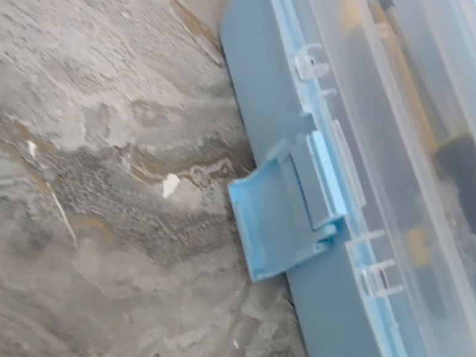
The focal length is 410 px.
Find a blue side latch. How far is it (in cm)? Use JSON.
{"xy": [286, 201], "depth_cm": 17.2}
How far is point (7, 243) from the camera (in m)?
0.170
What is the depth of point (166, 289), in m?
0.189
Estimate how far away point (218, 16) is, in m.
0.249
